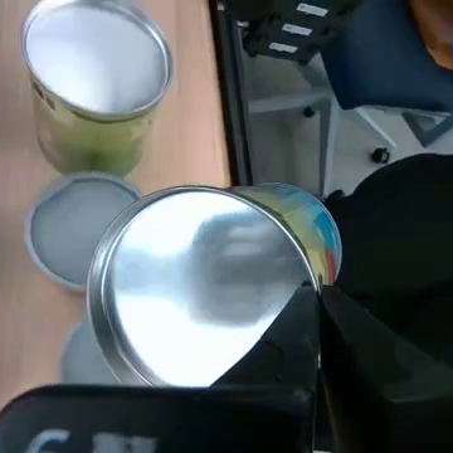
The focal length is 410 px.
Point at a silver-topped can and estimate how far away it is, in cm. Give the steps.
Location: (98, 57)
Edge pixels: (33, 88), (166, 88)
Span in pixels = 166 - 33 = 133 px
Physical span: about 6.0 cm
Distance = focal length * physical span / span in pixels = 410 * 6.0 / 133 = 18.5 cm
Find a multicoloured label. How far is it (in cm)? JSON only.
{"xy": [89, 144], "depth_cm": 21.6}
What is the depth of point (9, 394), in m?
0.226
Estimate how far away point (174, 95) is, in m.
0.314
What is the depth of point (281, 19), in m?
0.565
